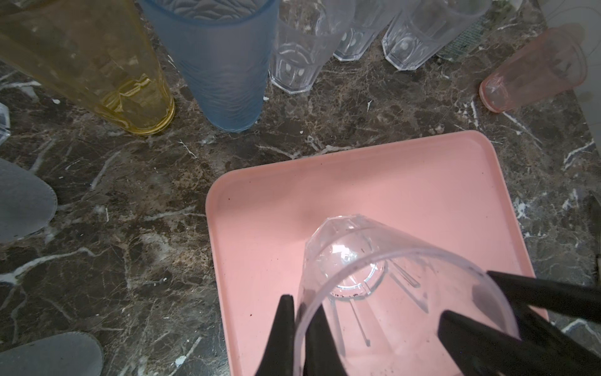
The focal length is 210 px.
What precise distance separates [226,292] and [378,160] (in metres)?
0.222

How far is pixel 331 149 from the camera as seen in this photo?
0.260m

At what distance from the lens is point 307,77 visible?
0.234m

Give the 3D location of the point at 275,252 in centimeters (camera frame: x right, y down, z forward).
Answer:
(-2.4, 6.3, 22.4)

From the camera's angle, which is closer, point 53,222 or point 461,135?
point 53,222

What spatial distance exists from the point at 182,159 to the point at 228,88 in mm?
107

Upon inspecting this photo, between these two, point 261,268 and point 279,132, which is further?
point 279,132

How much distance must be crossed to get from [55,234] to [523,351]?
318 millimetres

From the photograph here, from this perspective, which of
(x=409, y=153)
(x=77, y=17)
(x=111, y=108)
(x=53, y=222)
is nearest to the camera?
(x=77, y=17)

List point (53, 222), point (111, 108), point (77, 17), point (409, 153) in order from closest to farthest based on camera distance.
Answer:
point (77, 17)
point (111, 108)
point (53, 222)
point (409, 153)

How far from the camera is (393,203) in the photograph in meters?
0.260

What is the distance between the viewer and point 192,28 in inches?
4.07

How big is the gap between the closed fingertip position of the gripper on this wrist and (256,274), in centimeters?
13.3

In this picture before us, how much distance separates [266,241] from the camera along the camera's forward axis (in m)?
0.223

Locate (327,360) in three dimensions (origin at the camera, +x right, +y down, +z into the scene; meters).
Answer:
(0.009, 0.047, 0.061)

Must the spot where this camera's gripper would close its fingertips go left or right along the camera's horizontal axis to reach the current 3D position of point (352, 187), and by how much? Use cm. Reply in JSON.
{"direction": "right", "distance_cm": 6.6}

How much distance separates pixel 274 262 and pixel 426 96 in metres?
0.298

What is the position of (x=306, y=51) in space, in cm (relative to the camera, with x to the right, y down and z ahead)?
(0.7, -11.8, 19.5)

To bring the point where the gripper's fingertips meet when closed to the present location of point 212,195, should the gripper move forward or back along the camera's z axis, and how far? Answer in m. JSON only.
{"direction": "forward", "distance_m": 0.116}

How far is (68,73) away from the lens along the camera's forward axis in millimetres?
121

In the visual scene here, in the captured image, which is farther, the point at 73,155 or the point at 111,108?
the point at 73,155

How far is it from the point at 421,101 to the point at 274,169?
0.233 m

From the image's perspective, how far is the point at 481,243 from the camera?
0.905 ft

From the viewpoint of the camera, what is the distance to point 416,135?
11.34 inches

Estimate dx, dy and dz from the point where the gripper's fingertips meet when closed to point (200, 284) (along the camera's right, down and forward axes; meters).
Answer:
(-0.096, 0.038, 0.114)

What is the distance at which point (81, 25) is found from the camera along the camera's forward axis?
105mm

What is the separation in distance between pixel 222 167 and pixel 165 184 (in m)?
0.058
